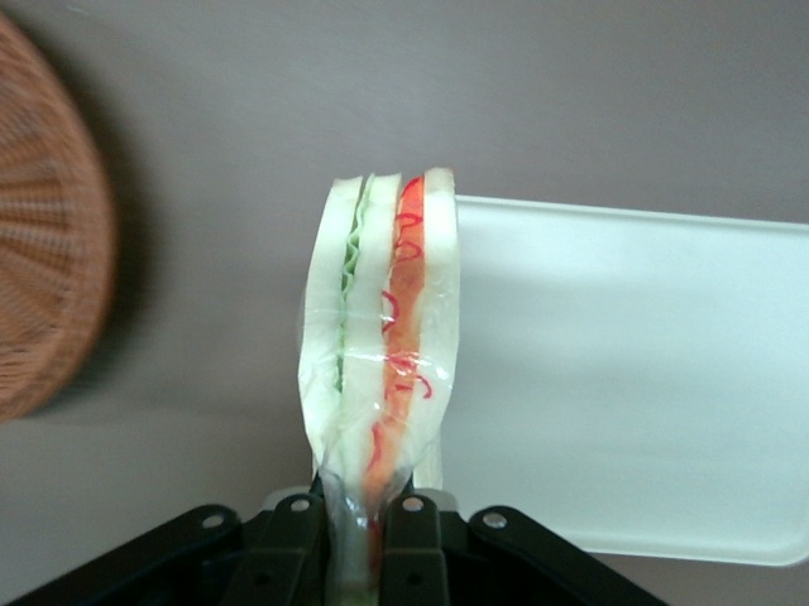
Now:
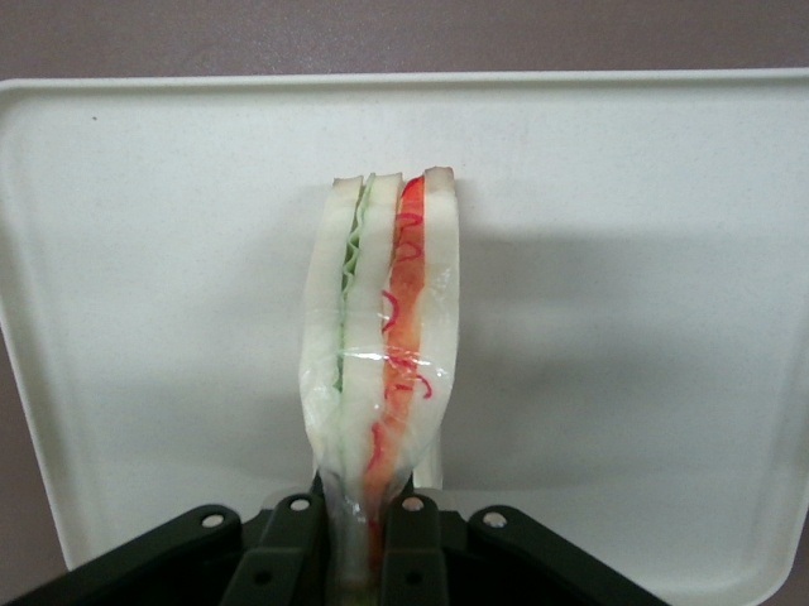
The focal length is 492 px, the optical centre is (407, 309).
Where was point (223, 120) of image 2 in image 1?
[509, 218]
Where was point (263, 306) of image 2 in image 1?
[508, 333]
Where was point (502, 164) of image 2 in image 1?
[674, 260]
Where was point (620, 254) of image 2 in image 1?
[737, 319]
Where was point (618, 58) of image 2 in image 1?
[752, 206]
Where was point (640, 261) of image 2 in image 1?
[749, 325]
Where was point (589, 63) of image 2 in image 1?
[735, 207]
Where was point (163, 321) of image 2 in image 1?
hidden
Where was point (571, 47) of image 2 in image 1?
[726, 197]
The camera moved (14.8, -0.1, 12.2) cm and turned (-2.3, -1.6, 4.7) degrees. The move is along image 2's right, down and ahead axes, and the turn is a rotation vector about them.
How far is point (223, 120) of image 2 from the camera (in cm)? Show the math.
Same point in image 1: (509, 218)
Lens distortion: small
Corrected for the turn = (509, 218) rotated by (2.3, 1.6, -4.7) degrees = (516, 188)
Disparity in x = 516 - 223 = 293 px
Pixels from centre = 516 - 407 = 109 px
Depth = (focal length * move right - pixels from centre * move ahead) / disparity = (492 * 14.8 - 109 * 12.2) / 293 = (7281.6 - 1329.8) / 293 = 5951.8 / 293 = 20.3 cm
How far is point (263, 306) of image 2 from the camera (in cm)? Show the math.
Same point in image 1: (508, 333)
Lens distortion: small
Corrected for the turn = (508, 333) rotated by (2.3, 1.6, -4.7) degrees = (523, 304)
Disparity in x = 523 - 263 = 260 px
Pixels from centre = 523 - 407 = 116 px
Depth = (focal length * move right - pixels from centre * move ahead) / disparity = (492 * 14.8 - 116 * 12.2) / 260 = (7281.6 - 1415.2) / 260 = 5866.4 / 260 = 22.6 cm
